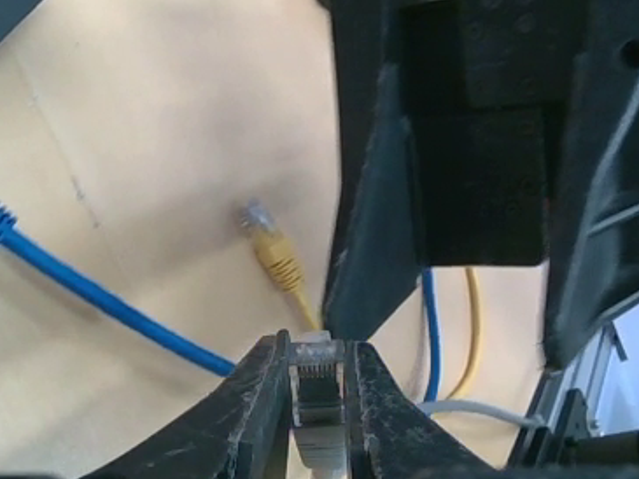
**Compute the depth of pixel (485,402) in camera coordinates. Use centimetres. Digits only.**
45.7

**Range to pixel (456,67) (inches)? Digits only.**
8.2

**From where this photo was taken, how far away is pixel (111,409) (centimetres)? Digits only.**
21.8

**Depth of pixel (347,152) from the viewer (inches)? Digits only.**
7.6

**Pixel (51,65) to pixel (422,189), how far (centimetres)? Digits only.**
13.6

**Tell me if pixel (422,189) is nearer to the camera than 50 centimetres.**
yes

